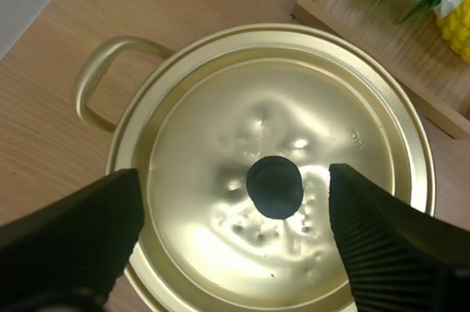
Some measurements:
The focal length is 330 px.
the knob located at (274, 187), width 2.4 centimetres
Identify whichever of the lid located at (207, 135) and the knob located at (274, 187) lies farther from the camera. the lid
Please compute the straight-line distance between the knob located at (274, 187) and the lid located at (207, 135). 5.0 centimetres
